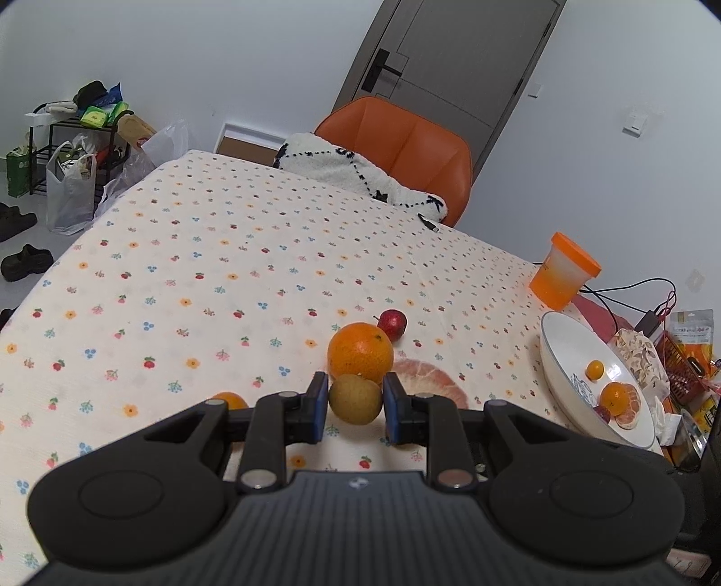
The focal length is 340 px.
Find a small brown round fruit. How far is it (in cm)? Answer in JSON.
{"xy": [354, 397], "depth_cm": 13.5}
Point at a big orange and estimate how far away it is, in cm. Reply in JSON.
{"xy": [359, 349], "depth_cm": 19.0}
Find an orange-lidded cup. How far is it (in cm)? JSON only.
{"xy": [567, 267], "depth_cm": 45.1}
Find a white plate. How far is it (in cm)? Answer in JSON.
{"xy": [569, 345], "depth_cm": 36.3}
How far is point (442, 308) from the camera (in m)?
0.331
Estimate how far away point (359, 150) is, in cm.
90.2
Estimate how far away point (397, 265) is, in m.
0.365
